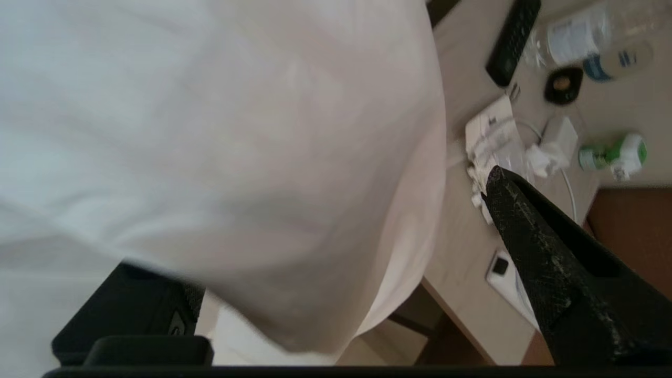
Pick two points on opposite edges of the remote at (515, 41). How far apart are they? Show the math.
Physical size ~ 4.4 cm
Edge pixels: (499, 34), (525, 45)
Size in pixels = sqrt((525 - 499)**2 + (45 - 34)**2) = 28 px
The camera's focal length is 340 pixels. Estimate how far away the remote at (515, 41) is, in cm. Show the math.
Distance from the camera = focal length * physical size / size in pixels = 340 * 4.4 / 28 = 53.4 cm
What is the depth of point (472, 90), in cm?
47.9
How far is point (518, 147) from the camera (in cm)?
48.5
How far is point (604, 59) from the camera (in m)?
0.552
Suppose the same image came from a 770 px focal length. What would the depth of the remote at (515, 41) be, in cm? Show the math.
Distance from the camera = focal length * physical size / size in pixels = 770 * 4.4 / 28 = 121.0 cm
